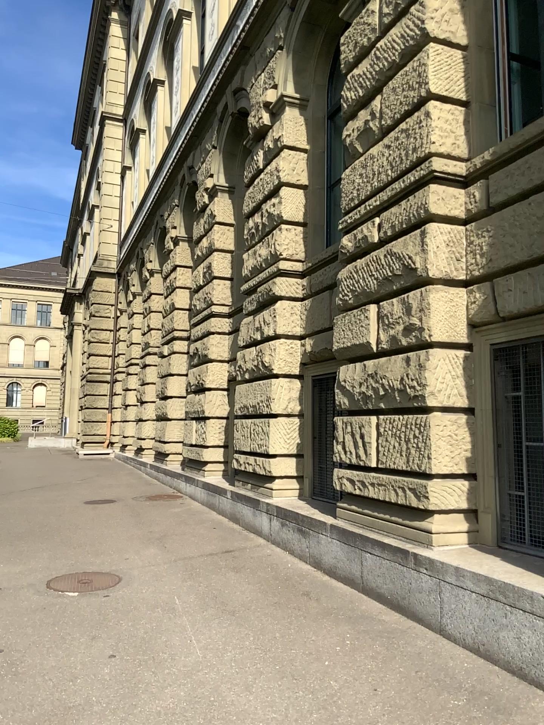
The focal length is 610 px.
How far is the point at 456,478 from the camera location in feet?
15.3

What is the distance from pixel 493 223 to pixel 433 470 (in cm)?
193

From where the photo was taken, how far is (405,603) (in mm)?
4414

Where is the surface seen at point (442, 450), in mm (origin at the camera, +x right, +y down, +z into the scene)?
(1336, 747, 4730)

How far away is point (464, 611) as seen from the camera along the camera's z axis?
392cm

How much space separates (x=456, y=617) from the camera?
397 centimetres

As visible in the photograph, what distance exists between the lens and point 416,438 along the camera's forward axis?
4812 millimetres

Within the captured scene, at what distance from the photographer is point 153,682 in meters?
3.43

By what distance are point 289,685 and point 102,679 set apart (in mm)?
1056

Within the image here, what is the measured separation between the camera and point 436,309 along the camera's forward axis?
4.87 meters

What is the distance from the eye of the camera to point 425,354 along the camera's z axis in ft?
15.9

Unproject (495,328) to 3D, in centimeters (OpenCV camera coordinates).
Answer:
(170, -20, 458)

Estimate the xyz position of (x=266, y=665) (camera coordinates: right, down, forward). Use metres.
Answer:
(-0.03, 1.88, 3.67)

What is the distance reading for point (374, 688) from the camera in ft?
11.5
